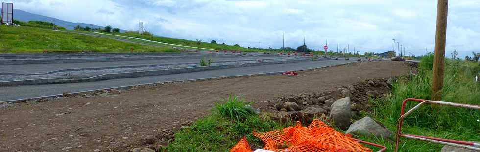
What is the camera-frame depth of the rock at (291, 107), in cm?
773.0
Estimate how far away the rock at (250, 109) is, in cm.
658.6
